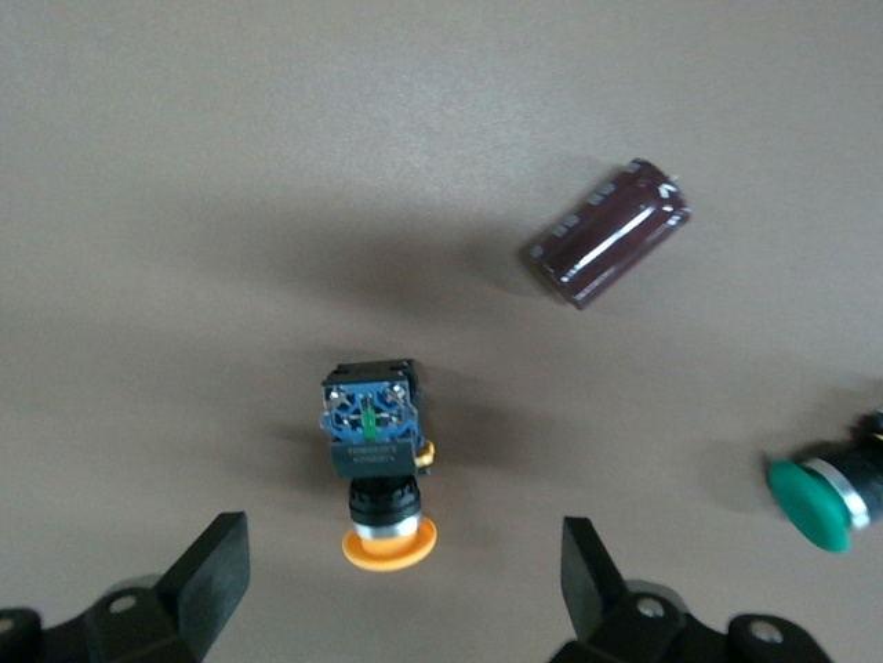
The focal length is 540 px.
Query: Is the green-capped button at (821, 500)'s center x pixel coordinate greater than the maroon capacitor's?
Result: yes
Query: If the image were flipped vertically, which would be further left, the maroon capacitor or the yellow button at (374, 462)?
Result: the yellow button
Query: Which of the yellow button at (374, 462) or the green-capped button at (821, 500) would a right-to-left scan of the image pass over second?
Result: the yellow button
